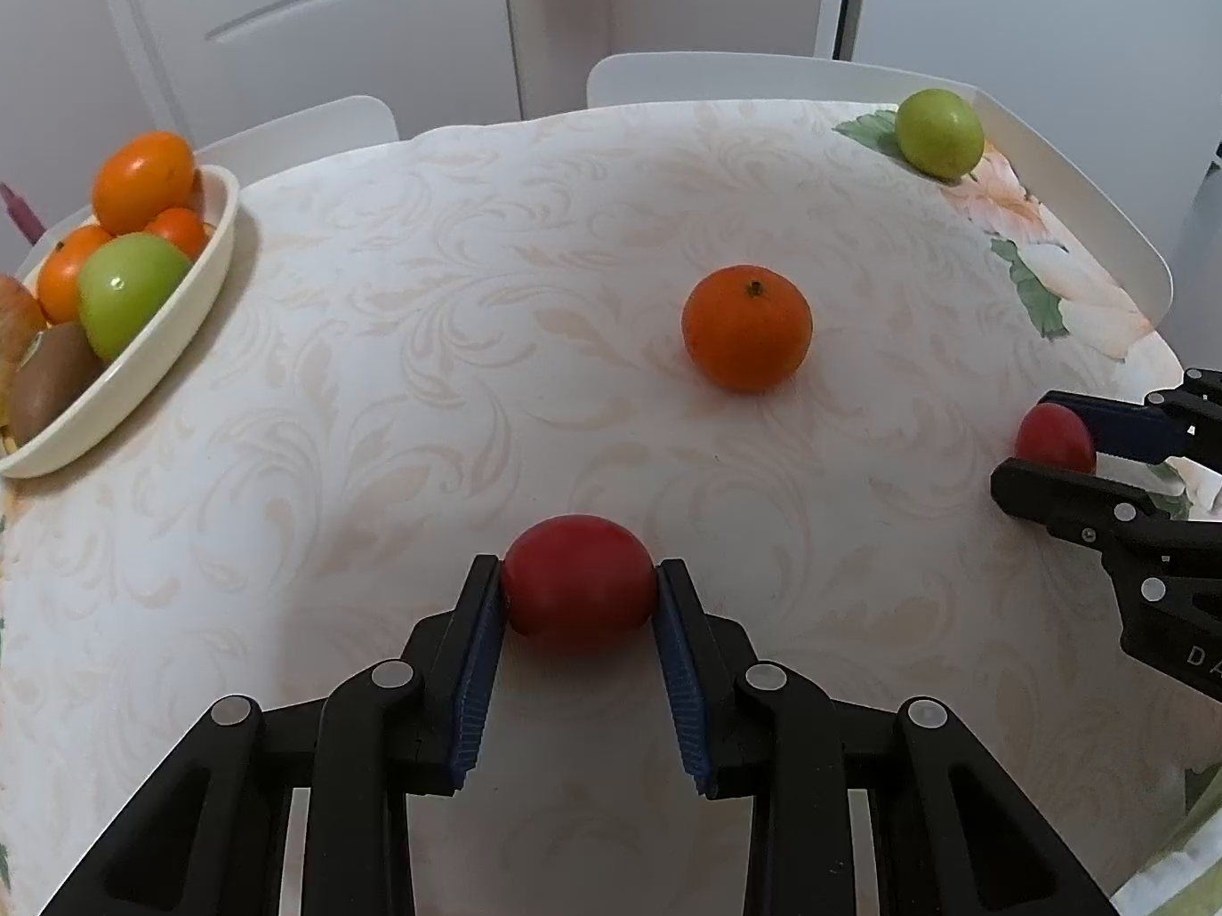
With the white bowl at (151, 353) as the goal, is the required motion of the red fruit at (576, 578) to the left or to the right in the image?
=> left
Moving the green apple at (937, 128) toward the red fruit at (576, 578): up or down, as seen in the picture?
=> down
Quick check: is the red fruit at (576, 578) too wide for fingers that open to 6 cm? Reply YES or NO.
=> NO
